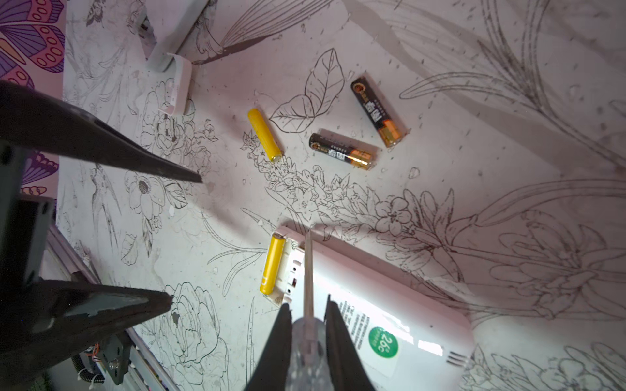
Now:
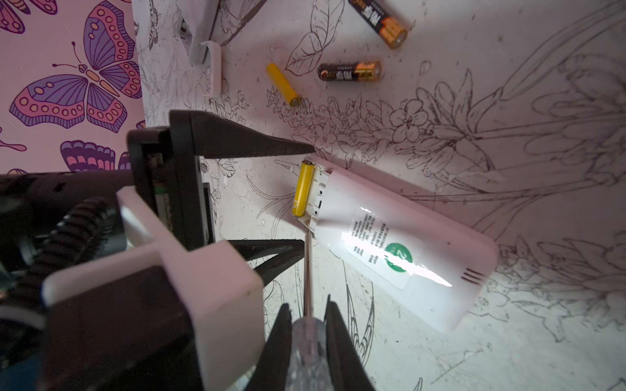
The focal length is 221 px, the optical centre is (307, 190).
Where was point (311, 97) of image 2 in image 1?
[295, 158]
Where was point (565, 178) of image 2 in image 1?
[518, 305]
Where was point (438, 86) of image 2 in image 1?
[424, 194]
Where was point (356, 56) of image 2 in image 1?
[350, 137]
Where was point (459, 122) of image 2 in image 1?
[438, 232]
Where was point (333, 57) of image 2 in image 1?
[325, 128]
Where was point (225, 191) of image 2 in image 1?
[169, 222]
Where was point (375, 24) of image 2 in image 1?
[375, 121]
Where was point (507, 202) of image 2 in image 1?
[471, 313]
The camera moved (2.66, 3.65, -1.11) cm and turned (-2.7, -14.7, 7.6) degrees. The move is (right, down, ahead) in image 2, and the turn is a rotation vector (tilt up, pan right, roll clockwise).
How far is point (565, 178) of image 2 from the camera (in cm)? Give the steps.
Same point in image 1: (518, 305)
Lens distortion: small, but non-square pixels can throw off triangulation
Estimated depth ≈ 8.9 cm
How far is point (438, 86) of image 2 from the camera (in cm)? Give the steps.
Same point in image 1: (424, 194)
Lens distortion: small, but non-square pixels can throw off triangulation
Estimated depth ≈ 11.5 cm
